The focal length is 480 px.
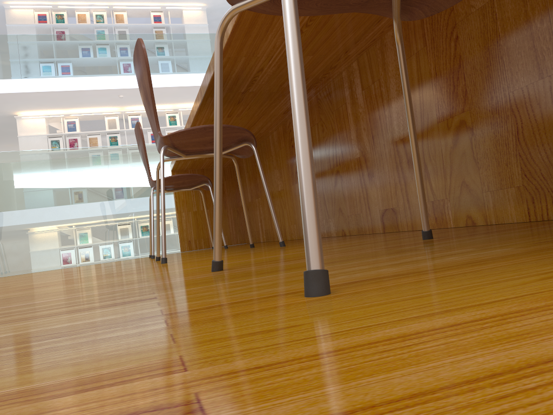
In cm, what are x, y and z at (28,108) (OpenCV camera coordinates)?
(-431, -172, 834)

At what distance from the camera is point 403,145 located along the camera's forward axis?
4.36 feet

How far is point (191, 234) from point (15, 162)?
118cm

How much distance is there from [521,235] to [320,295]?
405 millimetres

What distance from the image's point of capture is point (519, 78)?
92 cm

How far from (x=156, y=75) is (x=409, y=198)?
754 centimetres

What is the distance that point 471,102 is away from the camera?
1054 millimetres

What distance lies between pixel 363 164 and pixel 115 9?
361 inches

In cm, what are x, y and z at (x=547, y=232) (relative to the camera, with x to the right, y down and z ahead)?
(34, 3, 61)

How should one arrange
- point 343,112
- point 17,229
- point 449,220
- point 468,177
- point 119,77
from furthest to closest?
point 119,77 → point 17,229 → point 343,112 → point 449,220 → point 468,177

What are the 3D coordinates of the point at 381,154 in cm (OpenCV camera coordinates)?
(32, -16, 145)

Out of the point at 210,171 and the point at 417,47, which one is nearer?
the point at 417,47

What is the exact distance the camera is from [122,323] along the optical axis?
0.30 meters

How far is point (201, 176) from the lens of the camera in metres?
2.43

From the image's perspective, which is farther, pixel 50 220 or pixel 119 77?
pixel 119 77

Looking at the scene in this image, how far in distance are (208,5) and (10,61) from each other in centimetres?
391

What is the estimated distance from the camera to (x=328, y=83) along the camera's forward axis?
1.74 metres

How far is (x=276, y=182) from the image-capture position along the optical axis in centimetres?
250

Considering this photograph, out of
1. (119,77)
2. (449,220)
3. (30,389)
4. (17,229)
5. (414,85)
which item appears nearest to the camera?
(30,389)

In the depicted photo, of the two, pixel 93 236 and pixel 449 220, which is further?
pixel 93 236

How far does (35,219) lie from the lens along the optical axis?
3.00m

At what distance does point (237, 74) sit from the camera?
4.99 ft

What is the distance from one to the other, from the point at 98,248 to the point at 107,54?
5.92 metres
